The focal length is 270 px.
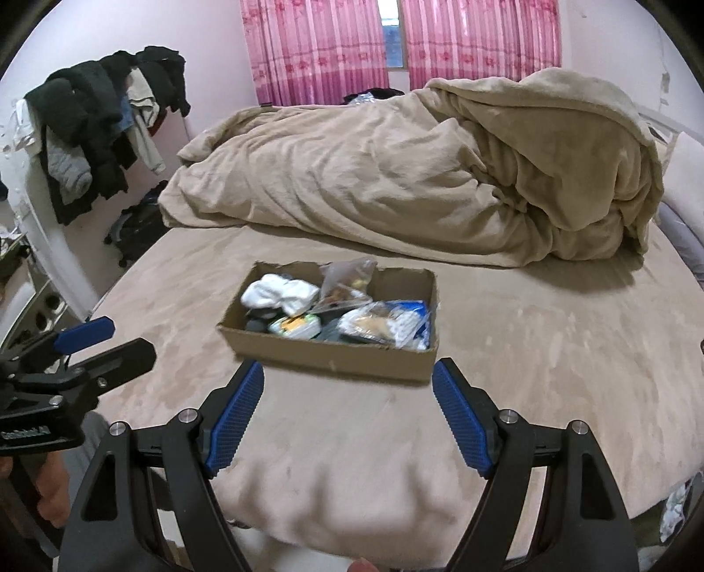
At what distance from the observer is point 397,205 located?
16.29 inches

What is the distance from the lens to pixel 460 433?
81 millimetres

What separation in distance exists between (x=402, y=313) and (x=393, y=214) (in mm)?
201

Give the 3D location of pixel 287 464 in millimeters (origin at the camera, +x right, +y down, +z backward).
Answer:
(-64, 187, -239)

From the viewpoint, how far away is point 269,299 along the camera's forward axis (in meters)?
0.323

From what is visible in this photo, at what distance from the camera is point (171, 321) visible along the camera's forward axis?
15.46 inches

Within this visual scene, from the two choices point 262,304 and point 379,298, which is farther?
point 379,298

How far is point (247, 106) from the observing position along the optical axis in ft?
7.118

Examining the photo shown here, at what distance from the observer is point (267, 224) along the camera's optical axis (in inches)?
22.12

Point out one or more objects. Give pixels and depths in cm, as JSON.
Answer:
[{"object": "rumpled beige duvet", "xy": [440, 185], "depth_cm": 37.9}, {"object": "shallow cardboard box", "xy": [330, 359], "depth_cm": 28.4}, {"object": "dark bag", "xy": [137, 229], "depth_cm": 110.8}, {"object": "small yellow-green packet", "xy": [294, 327], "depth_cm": 30.3}]

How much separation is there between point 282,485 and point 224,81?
2840 mm

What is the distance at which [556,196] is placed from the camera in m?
0.328

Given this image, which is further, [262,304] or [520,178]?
[520,178]

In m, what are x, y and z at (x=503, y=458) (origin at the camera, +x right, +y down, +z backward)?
(0.043, 0.047, -0.056)

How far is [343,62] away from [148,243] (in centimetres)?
225.4

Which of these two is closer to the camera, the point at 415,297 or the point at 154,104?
the point at 415,297

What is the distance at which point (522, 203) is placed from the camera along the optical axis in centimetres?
39.7

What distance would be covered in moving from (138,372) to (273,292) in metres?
0.221
